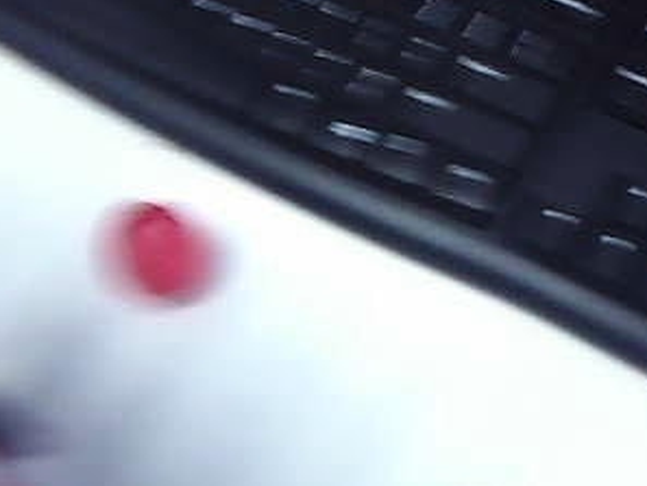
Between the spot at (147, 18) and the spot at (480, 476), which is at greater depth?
spot at (147, 18)
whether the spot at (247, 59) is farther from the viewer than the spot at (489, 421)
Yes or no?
yes
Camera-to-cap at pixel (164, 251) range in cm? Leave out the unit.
32.4
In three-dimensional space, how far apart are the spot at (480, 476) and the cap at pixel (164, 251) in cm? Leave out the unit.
12.1
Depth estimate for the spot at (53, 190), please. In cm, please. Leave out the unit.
36.6
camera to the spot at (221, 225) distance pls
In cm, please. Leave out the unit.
34.6
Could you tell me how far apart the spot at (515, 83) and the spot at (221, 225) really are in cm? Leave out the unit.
11.2
